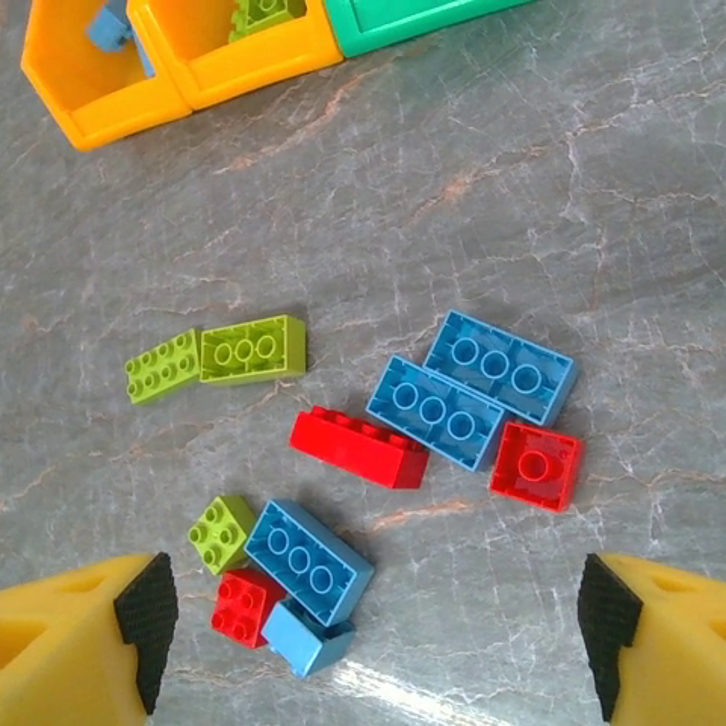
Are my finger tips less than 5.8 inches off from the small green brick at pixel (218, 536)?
no
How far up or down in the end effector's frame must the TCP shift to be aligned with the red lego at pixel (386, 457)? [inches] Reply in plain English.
It's 3.6 inches down in the gripper's frame.
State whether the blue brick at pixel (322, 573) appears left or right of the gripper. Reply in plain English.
Left!
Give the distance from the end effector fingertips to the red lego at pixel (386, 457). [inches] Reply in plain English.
The gap is 7.3 inches.
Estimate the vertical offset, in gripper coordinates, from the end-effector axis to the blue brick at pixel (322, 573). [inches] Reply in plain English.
It's 6.2 inches down in the gripper's frame.
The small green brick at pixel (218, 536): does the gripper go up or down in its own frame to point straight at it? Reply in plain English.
Shift down.
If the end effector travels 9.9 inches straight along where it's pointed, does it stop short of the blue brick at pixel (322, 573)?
no
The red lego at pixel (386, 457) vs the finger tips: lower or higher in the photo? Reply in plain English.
In the photo, the red lego at pixel (386, 457) appears higher than the finger tips.
